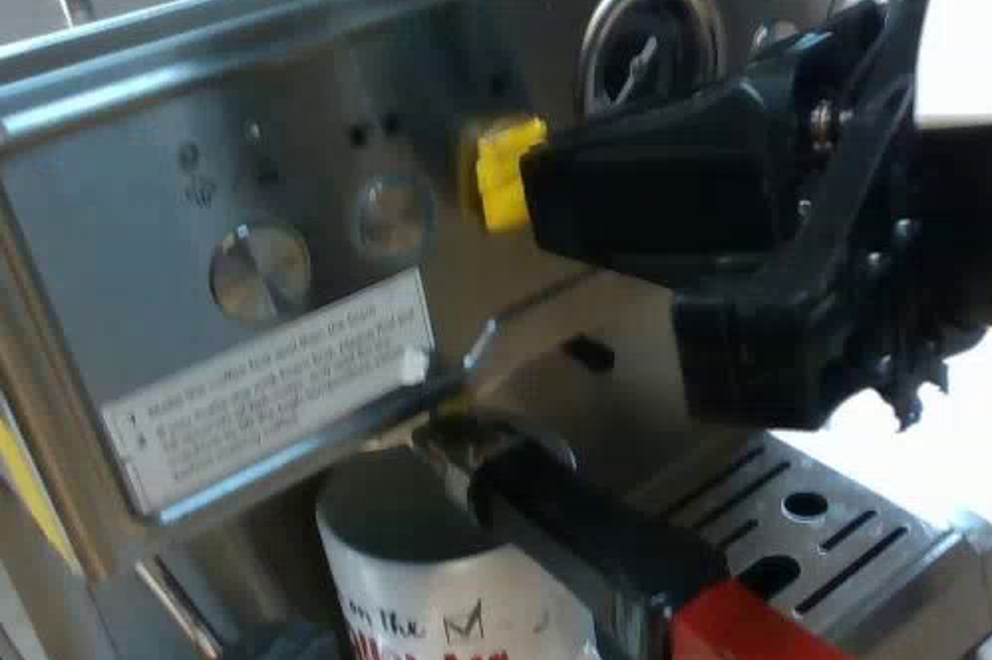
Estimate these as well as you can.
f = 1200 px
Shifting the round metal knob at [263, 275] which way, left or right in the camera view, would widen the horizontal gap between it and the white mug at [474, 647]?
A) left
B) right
A

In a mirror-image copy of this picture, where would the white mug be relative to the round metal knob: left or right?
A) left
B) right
A

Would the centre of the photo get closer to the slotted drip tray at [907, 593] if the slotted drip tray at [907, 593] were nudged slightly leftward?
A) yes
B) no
A

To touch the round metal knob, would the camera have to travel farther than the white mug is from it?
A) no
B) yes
A

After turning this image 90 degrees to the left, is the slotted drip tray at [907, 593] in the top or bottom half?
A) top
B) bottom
A

